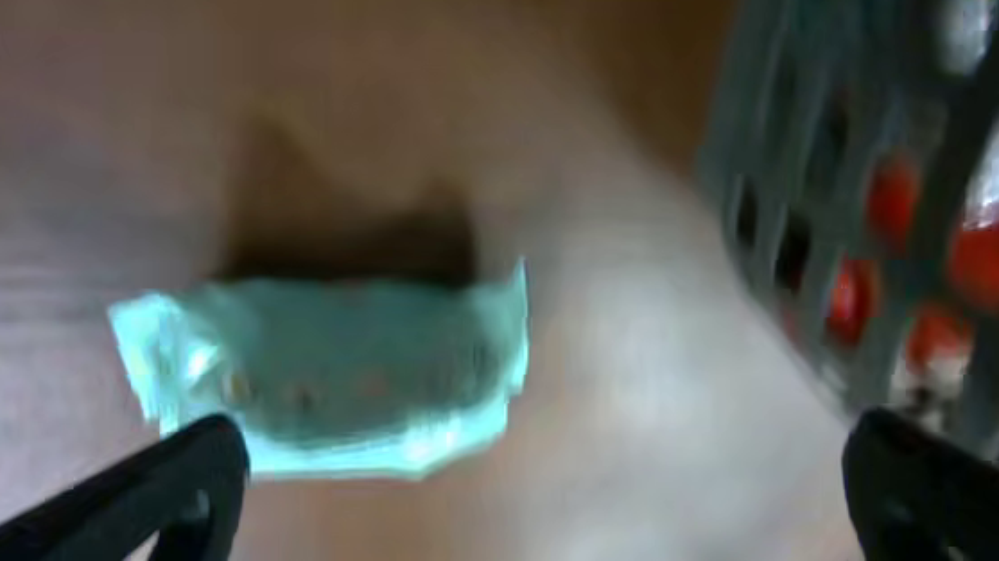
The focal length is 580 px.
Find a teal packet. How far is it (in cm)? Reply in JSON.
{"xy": [330, 366], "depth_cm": 16.9}
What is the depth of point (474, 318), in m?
0.186
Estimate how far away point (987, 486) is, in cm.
7.1
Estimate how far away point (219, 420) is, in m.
0.085
